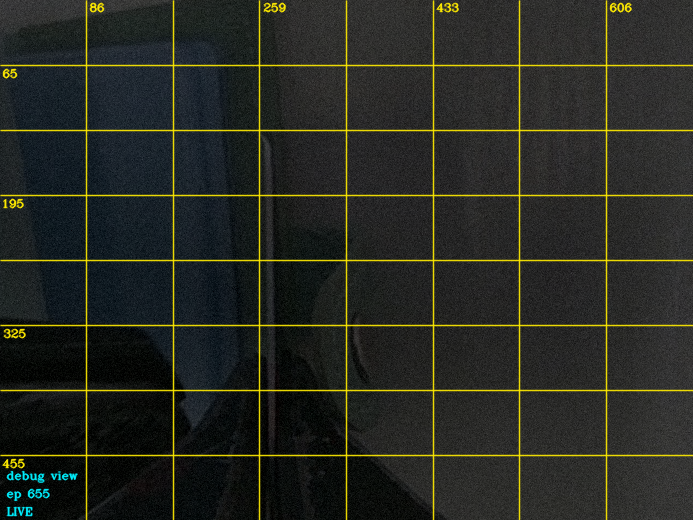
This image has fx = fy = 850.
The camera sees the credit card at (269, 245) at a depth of 15.1 centimetres.
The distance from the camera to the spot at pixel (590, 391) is 14.0 centimetres.
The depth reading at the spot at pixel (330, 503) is 8.5 centimetres.
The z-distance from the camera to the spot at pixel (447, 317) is 14.7 centimetres.
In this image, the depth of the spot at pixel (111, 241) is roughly 16.2 centimetres.
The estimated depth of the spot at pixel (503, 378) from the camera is 14.5 centimetres.
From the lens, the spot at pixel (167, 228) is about 15.8 centimetres away.
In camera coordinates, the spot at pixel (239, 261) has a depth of 15.5 centimetres.
